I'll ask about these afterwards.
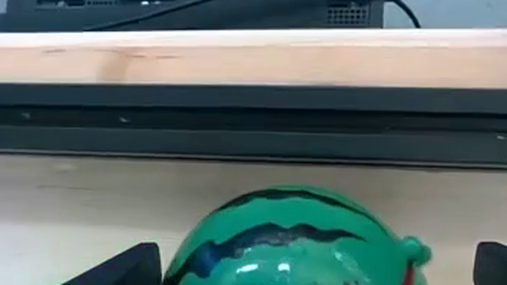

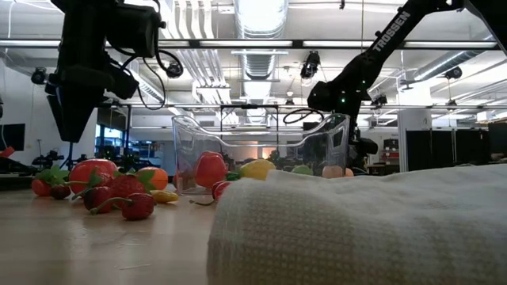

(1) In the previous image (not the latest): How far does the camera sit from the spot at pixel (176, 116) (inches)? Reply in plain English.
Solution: The distance from the camera to the spot at pixel (176, 116) is 5 inches.
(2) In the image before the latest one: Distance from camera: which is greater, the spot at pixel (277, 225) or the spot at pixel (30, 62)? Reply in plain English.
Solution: Of the spot at pixel (277, 225) and the spot at pixel (30, 62), the camera is farther from the spot at pixel (30, 62).
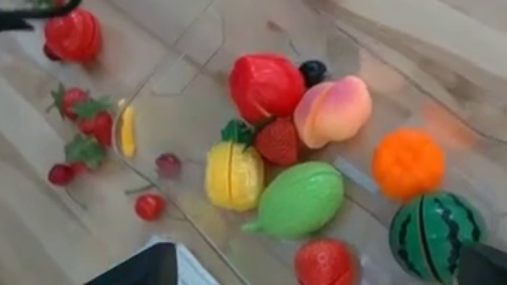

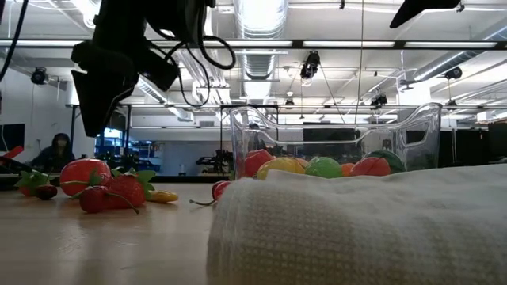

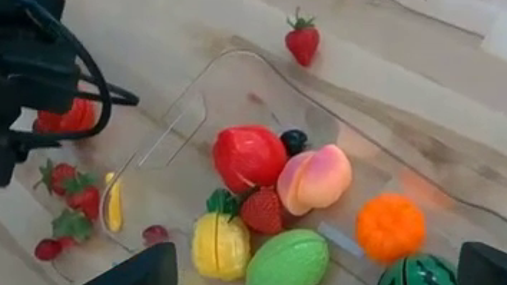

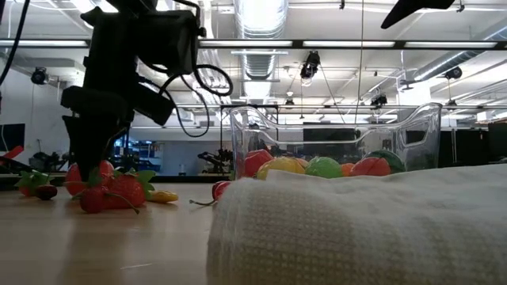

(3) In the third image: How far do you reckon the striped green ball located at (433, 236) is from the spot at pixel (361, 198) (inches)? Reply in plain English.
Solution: The Euclidean distance from the striped green ball located at (433, 236) to the spot at pixel (361, 198) measures 4 inches.
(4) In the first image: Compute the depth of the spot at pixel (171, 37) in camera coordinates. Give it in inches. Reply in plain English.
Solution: The range from the camera to the spot at pixel (171, 37) is 6 inches.
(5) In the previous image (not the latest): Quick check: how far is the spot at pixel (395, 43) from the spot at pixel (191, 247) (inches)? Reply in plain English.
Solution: The real-world distance between the spot at pixel (395, 43) and the spot at pixel (191, 247) is approximately 10 inches.
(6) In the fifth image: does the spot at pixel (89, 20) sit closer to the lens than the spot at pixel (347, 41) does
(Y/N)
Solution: N.
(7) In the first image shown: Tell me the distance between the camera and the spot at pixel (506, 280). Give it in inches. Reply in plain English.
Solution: The spot at pixel (506, 280) has a depth from the camera of 4 inches.
